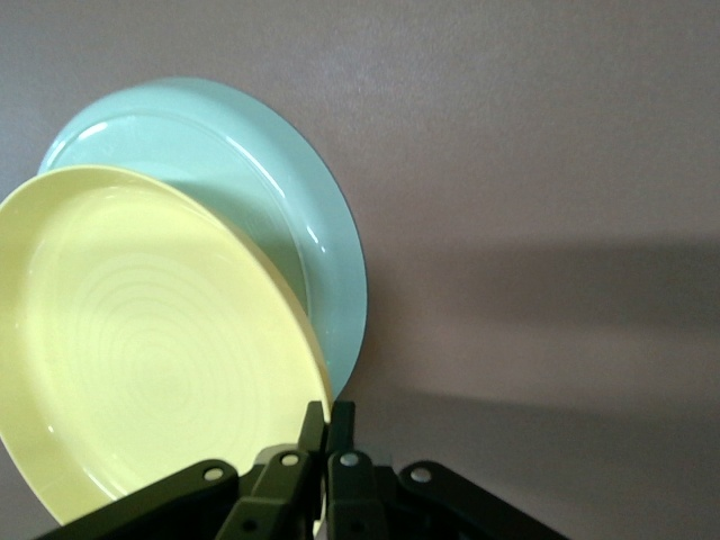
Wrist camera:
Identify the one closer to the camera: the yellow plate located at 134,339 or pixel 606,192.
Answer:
pixel 606,192
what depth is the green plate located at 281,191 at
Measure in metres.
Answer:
around 0.173 m
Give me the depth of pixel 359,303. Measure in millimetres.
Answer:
around 181 mm
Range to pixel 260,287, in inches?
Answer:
around 6.4 in
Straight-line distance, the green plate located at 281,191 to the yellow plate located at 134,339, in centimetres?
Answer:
around 9.4 cm
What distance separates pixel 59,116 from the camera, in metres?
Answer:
around 0.217 m
